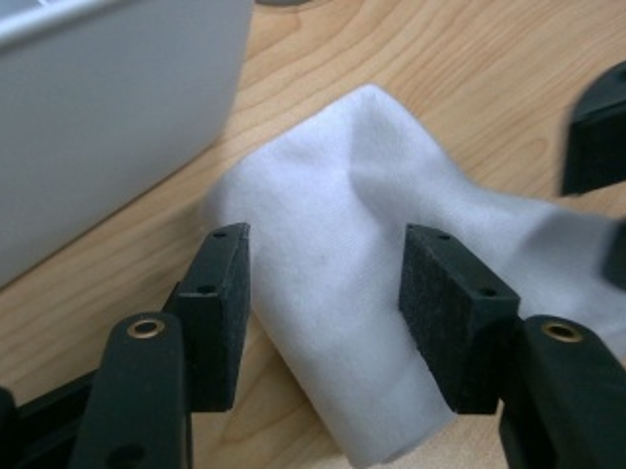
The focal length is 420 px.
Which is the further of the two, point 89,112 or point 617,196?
point 617,196

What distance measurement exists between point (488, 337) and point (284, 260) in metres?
0.052

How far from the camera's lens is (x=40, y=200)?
0.319 feet

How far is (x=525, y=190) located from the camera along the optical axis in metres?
0.196

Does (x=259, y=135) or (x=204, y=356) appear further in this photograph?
(x=259, y=135)

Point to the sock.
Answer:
(339, 196)

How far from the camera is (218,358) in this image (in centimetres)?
7.1

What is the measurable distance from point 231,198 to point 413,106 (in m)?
0.120

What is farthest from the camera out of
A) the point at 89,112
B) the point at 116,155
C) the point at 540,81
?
the point at 540,81

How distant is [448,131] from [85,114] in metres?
0.160

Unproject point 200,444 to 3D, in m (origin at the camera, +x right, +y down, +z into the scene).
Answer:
(-0.031, 0.058, 0.115)

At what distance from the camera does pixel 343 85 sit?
0.195 m

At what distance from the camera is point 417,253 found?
9.1cm

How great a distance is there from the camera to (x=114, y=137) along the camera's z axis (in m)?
0.102

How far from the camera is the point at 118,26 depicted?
0.251ft

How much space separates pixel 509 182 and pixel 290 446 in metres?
0.147

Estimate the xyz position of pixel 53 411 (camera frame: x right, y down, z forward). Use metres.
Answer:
(-0.038, 0.026, 0.059)

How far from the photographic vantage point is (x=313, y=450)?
0.404ft
